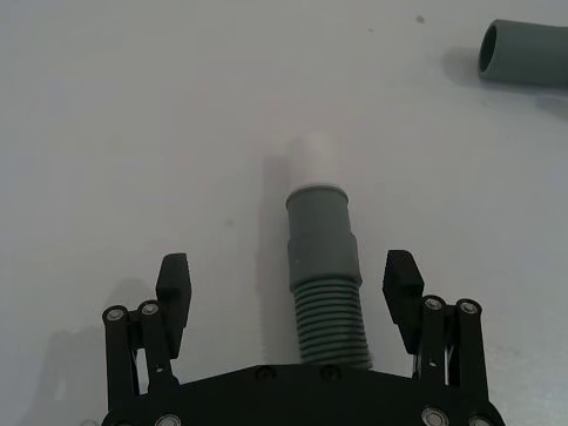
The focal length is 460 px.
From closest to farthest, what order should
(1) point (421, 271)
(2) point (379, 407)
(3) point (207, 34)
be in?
1. (2) point (379, 407)
2. (1) point (421, 271)
3. (3) point (207, 34)

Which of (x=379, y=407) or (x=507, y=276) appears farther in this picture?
(x=507, y=276)

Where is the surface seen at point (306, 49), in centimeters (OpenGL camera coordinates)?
(1.2, 8.5, -24.1)

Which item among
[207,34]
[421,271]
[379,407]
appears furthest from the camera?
[207,34]

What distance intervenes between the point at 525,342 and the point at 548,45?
0.144 m

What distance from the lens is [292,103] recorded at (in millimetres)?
226

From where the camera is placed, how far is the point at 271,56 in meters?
0.243

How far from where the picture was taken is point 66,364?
0.584 feet

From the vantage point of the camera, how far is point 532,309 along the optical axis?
0.185m

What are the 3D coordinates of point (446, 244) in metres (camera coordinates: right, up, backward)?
(0.067, -0.013, -0.193)

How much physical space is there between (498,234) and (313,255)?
91 mm

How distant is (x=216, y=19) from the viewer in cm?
26.4

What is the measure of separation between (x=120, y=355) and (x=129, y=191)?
0.101 m

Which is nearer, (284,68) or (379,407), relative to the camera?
(379,407)

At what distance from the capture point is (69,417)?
16.9 centimetres

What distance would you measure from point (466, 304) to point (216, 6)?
21.7cm

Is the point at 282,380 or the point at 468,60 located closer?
the point at 282,380

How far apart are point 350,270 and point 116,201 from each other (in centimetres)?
11.6

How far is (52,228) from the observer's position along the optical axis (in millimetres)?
204

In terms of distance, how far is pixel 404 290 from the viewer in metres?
0.151

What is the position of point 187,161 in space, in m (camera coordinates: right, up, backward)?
(-0.046, 0.025, -0.219)

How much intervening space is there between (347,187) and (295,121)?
4.5 centimetres

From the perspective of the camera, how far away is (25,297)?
0.618 ft
